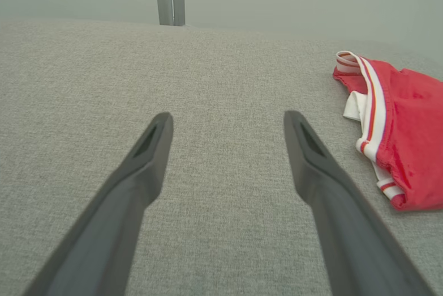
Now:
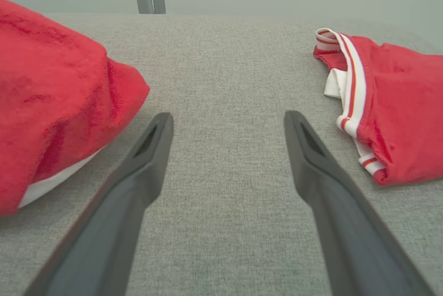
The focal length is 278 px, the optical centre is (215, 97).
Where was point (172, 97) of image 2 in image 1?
[195, 109]
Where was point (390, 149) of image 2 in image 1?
[408, 175]
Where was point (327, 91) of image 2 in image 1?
[346, 112]
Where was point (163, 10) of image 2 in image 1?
[182, 22]
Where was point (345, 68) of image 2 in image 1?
[365, 91]
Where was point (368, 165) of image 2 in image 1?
[386, 190]
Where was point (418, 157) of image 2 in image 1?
[437, 185]
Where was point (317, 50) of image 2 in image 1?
[336, 71]
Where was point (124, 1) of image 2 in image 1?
[146, 11]
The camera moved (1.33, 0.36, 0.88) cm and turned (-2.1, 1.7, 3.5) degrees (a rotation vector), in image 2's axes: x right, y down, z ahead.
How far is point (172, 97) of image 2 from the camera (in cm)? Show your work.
In image 1: (195, 109)
Lens distortion: small
Corrected for the turn = (195, 109) rotated by (2.1, -1.7, -3.5) degrees = (187, 100)
Parallax in x = 187 - 172 = 15 px
Pixels from centre = 187 - 215 = -28 px
Depth = (focal length * move right - pixels from centre * move ahead) / parallax = (278 * 1.33 - (-28) * 0.88) / 15 = (369.74 - (-24.64)) / 15 = 394.38 / 15 = 26.3 cm
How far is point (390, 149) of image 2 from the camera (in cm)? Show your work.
In image 1: (408, 175)
Lens distortion: too large to triangulate
Estimated depth: about 19.1 cm
